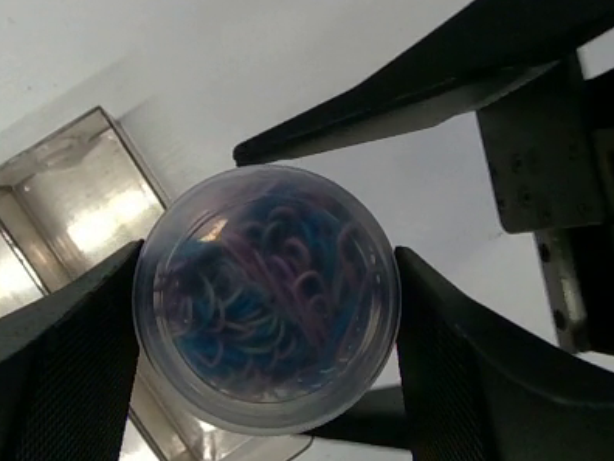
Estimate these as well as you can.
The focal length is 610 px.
which is nearer, the point at (x=312, y=79) or the point at (x=194, y=272)
the point at (x=194, y=272)
From where this photo was taken, how far away is the tray at pixel (x=50, y=213) in millimetres?
379 millimetres
Not the pixel distance, the real one: how far is the point at (x=284, y=269) from the point at (x=509, y=159) in millimetres?
84 millimetres
i need the depth for the point at (x=275, y=244)
Use millimetres.
132 millimetres
Please report the distance between the lens and the point at (x=509, y=159). Use millimetres.
178 millimetres
